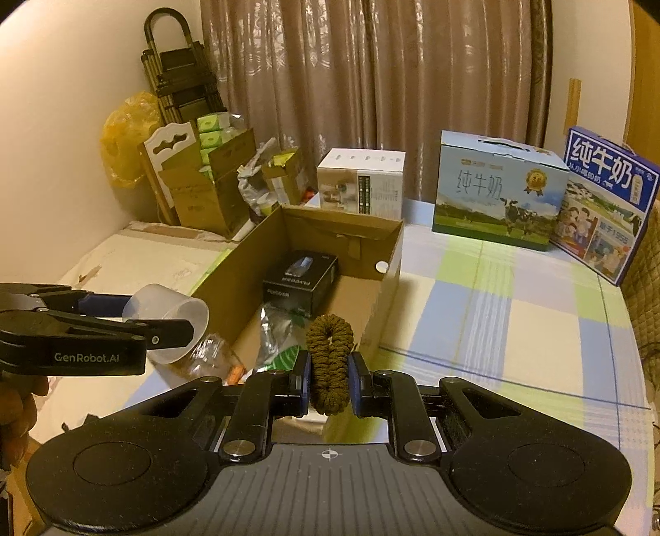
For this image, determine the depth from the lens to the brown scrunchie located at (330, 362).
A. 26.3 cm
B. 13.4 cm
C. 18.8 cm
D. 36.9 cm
B. 13.4 cm
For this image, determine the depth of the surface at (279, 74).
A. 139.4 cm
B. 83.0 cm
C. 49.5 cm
A. 139.4 cm
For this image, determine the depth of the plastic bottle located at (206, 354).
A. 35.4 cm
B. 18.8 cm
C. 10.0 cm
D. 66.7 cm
A. 35.4 cm
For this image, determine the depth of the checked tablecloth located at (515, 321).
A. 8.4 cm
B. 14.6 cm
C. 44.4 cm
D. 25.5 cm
C. 44.4 cm
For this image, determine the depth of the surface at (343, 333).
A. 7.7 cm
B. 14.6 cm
B. 14.6 cm
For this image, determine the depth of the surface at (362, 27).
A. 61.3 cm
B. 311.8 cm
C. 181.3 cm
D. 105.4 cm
D. 105.4 cm
